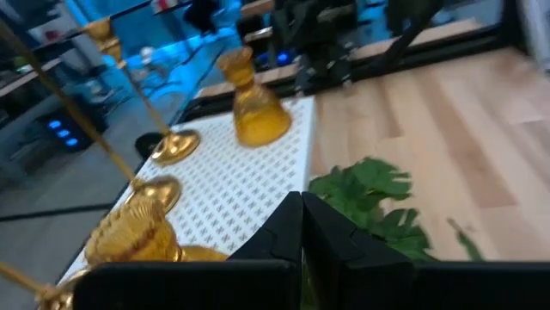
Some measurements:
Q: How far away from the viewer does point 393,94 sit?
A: Its depth is about 23 in.
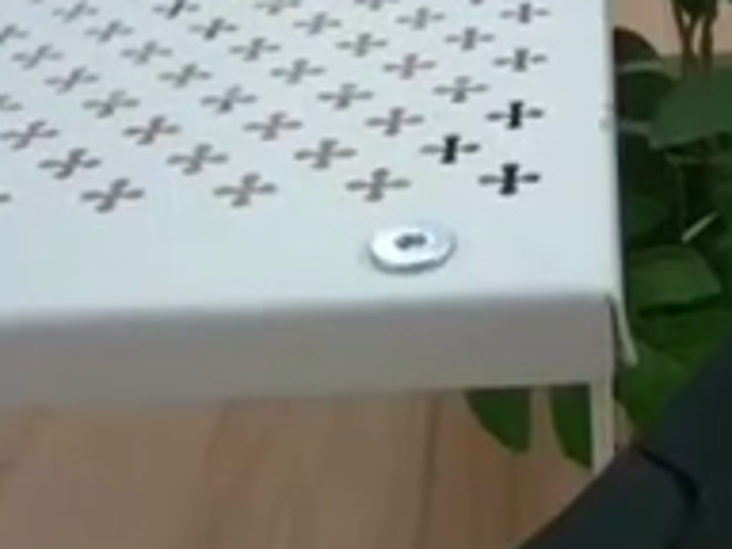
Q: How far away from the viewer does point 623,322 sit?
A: Its depth is about 6 in.
